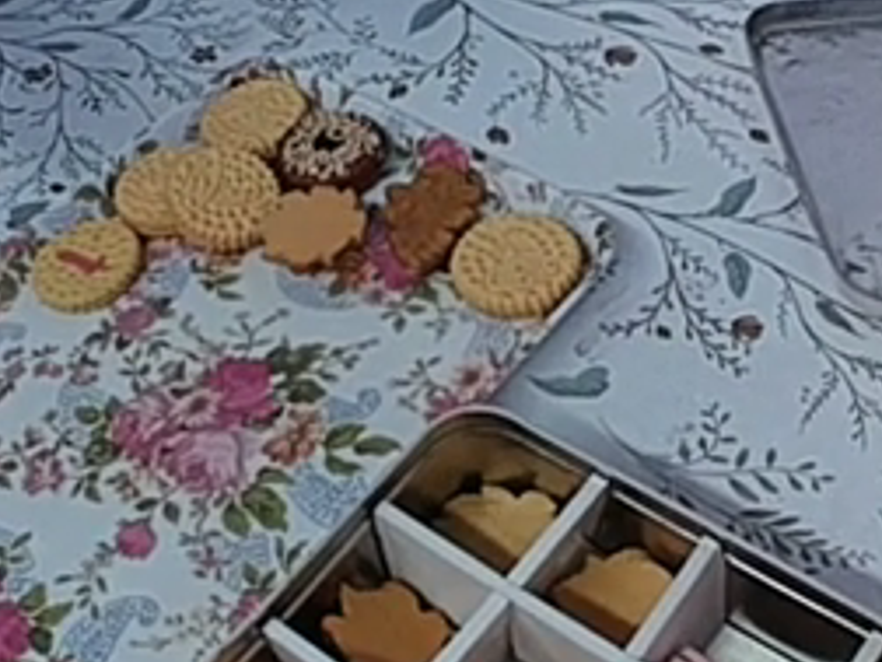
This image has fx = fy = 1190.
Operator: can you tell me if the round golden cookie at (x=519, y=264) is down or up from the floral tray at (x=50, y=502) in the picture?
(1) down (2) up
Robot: (2)
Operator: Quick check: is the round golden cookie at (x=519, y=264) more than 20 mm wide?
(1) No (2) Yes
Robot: (2)
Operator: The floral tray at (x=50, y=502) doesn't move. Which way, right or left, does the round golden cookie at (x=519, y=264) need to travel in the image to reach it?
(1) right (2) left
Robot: (2)
